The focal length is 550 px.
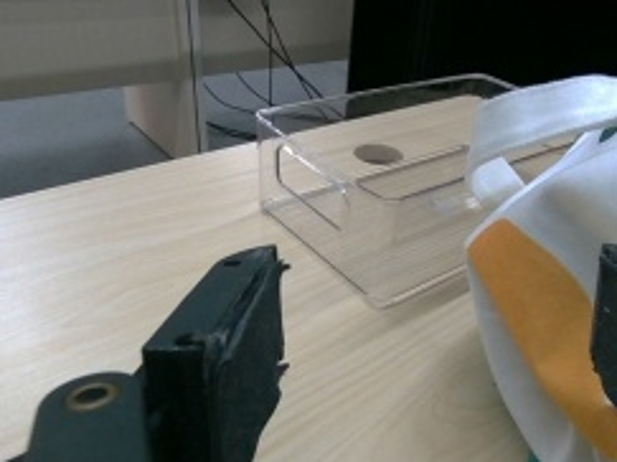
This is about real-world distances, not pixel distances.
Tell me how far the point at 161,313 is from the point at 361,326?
119 mm

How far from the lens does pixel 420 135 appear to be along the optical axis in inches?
22.03

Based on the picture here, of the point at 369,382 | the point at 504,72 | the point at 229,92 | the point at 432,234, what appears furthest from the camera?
the point at 229,92

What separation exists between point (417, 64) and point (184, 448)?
5.057 ft

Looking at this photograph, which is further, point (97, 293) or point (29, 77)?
point (29, 77)

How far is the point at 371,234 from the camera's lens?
0.328m

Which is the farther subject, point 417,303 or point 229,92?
point 229,92

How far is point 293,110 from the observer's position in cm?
42.0

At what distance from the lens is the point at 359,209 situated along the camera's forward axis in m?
0.327

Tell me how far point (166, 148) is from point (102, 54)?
1.606 ft

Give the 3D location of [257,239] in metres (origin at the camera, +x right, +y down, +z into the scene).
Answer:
(-0.035, 0.007, 0.412)

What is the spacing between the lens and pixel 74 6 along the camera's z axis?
56.58 inches

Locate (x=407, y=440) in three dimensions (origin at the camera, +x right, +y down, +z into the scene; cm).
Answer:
(4.9, 10.4, 26.6)

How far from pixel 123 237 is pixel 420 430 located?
24.9 cm

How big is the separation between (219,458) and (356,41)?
1.513 metres

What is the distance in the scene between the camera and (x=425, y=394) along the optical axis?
29.0 centimetres

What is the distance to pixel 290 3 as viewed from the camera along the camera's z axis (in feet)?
5.689

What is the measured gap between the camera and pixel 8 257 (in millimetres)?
387

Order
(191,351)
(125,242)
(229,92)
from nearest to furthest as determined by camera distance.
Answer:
(191,351), (125,242), (229,92)

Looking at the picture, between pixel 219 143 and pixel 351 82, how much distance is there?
0.683 m

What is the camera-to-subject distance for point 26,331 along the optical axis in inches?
12.91

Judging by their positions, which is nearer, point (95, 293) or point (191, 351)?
point (191, 351)

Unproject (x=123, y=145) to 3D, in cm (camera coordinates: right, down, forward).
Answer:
(-63.0, -29.5, 204.5)
